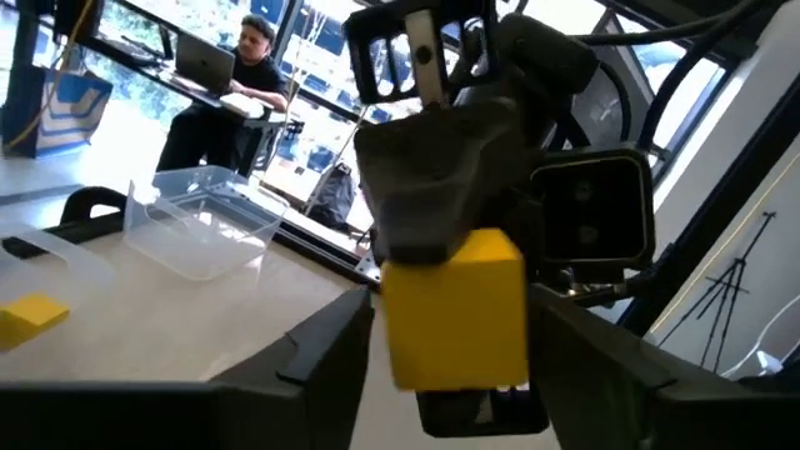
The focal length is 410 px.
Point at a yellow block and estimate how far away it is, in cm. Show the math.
Pixel: (454, 301)
Edge pixels: (386, 318), (524, 305)
Span in pixels = √((524 - 386)² + (318 - 305)²) = 139 px
Actual span ≈ 3.1 cm
Distance = focal length × actual span / span in pixels = 410 × 3.1 / 139 = 9.1 cm
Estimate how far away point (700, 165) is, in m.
2.81
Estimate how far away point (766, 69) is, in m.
2.63
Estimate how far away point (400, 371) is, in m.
0.09
